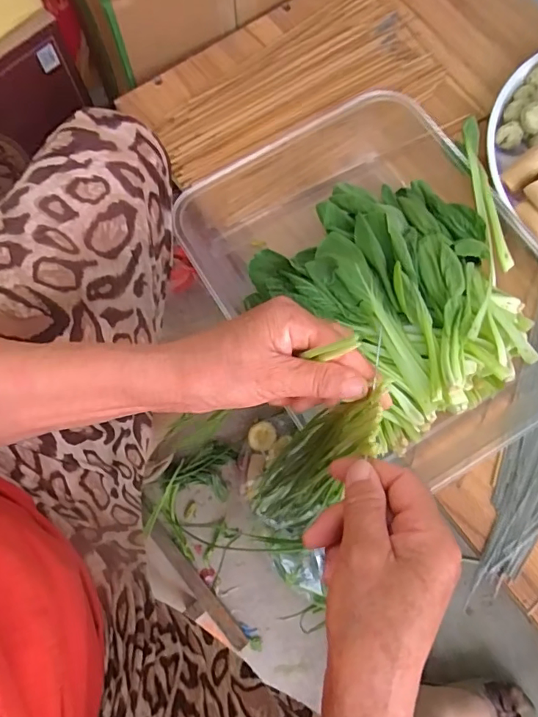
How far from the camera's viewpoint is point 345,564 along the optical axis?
0.227m

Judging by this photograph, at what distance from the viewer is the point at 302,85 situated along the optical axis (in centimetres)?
59.6

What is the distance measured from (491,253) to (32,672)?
18.80 inches

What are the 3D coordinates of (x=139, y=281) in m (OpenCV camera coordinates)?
(-0.117, -0.067, 0.450)

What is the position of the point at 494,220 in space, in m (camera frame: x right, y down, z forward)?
(0.210, -0.126, 0.467)

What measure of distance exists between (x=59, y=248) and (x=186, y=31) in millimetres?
398

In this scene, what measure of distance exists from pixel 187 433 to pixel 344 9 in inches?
23.04

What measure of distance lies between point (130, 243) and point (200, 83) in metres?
0.286

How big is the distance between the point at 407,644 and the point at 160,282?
0.385 meters

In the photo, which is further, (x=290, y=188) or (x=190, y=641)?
(x=290, y=188)

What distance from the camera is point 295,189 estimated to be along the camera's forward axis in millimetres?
555

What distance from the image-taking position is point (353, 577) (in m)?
0.221

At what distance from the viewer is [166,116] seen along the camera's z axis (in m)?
0.590

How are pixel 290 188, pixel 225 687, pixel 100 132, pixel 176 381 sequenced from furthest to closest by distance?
pixel 290 188 > pixel 100 132 > pixel 225 687 > pixel 176 381

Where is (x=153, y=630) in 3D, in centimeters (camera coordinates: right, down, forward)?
(-9.3, 21.8, 37.0)

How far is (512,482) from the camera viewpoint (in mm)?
427

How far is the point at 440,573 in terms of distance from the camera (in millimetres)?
220

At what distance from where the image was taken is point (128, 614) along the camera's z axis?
356 mm

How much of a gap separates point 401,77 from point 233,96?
0.639 ft

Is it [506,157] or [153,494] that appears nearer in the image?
[506,157]

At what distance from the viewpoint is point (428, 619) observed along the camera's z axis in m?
0.213

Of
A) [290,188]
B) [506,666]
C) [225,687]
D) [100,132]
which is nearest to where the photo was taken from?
[225,687]

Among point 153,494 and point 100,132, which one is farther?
point 153,494
